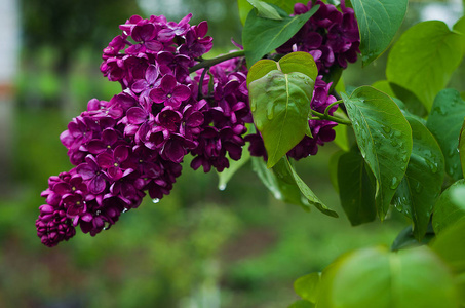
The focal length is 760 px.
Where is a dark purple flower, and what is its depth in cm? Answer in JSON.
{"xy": [170, 92], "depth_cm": 37.0}
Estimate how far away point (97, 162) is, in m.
0.372
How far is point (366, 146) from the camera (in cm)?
34.7
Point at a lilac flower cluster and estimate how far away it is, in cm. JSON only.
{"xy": [141, 129], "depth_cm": 36.7}
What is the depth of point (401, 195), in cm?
37.0
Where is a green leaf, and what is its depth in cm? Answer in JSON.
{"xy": [380, 140], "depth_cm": 35.4}
